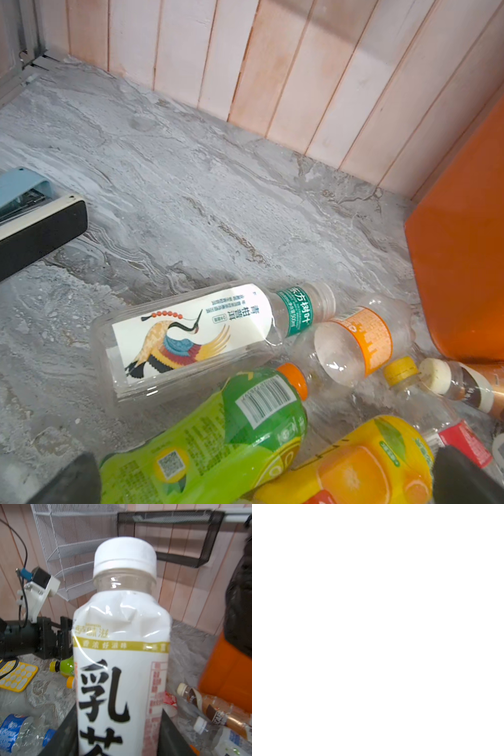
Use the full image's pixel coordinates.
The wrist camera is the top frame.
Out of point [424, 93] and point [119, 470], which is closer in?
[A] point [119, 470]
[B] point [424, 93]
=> A
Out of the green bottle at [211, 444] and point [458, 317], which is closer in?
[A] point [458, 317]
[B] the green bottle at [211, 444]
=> B
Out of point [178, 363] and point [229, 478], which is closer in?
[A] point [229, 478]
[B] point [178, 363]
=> A
